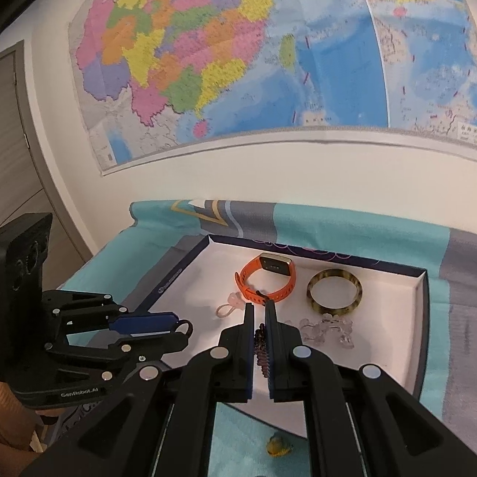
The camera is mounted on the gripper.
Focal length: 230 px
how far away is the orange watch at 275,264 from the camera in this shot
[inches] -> 11 in.
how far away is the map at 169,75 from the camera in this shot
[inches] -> 10 in.
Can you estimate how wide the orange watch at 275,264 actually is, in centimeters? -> 7 cm.
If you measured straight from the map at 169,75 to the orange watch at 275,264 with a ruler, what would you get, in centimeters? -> 35 cm.
